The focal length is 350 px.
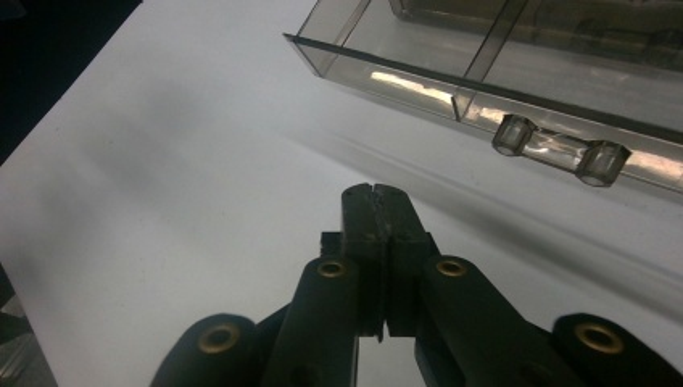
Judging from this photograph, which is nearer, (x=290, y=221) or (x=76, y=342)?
(x=290, y=221)

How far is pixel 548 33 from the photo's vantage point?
156 mm

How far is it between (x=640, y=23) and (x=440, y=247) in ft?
0.371

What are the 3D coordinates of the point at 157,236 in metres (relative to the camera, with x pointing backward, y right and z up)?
(-0.223, -0.118, -0.028)

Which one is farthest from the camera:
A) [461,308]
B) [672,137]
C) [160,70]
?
[160,70]

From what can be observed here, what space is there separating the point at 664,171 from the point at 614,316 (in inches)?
2.21

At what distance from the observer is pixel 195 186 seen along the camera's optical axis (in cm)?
22.7

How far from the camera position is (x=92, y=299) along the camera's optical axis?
22.4 cm

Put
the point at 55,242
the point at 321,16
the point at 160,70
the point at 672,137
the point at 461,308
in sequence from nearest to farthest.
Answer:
the point at 461,308, the point at 672,137, the point at 321,16, the point at 55,242, the point at 160,70

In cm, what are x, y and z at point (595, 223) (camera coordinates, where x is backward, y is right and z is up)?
(-13.4, 9.8, -1.2)

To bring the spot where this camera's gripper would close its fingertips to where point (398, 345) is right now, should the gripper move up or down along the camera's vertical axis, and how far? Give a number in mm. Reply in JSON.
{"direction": "down", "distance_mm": 56}

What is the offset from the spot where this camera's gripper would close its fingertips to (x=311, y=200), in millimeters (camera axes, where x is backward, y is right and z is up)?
(-76, -24, 2)

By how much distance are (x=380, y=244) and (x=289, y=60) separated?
19.6cm

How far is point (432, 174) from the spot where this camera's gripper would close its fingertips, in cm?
6.7

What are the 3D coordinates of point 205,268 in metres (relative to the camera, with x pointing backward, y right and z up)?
(-0.198, -0.077, -0.043)

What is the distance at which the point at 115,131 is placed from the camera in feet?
0.950

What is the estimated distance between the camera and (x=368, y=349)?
14.8 cm

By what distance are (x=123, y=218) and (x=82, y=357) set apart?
0.088m

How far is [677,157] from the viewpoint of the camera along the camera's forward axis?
88 millimetres

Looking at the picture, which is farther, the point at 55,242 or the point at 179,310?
the point at 55,242

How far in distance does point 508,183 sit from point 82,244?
0.913ft

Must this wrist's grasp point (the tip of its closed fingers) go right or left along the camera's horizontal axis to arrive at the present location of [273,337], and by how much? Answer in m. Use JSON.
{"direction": "left", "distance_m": 0.021}

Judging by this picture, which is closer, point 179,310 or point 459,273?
point 459,273

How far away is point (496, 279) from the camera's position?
140 millimetres

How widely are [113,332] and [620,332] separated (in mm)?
242

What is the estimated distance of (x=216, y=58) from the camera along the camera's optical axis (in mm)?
274

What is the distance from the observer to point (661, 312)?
0.383 feet
